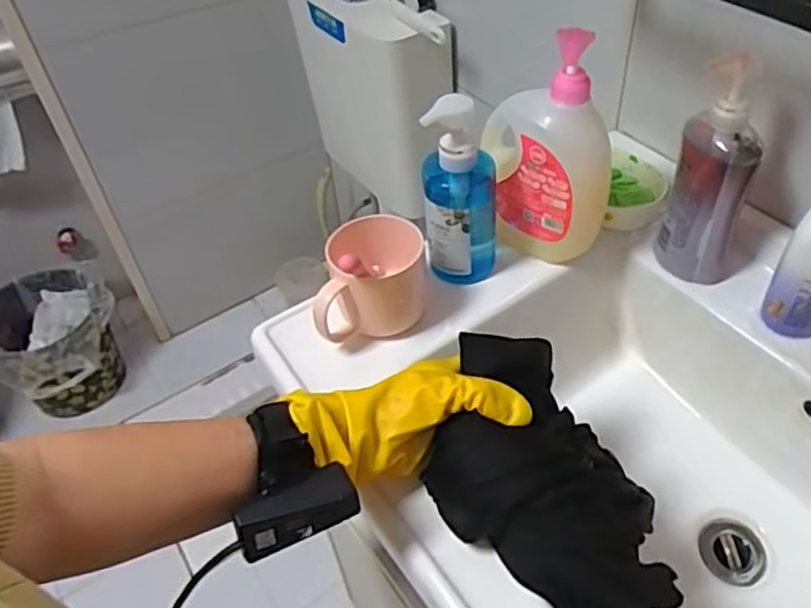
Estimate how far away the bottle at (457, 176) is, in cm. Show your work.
Edge pixels: (456, 92), (460, 284)
True size ≈ 18.5 cm
Size in pixels = √((460 − 456)² + (284 − 92)²) = 192 px
Focal length ≈ 650 px
Distance from the camera = focal length × true size ÷ size in pixels = 650 × 18.5 ÷ 192 = 62.6 cm
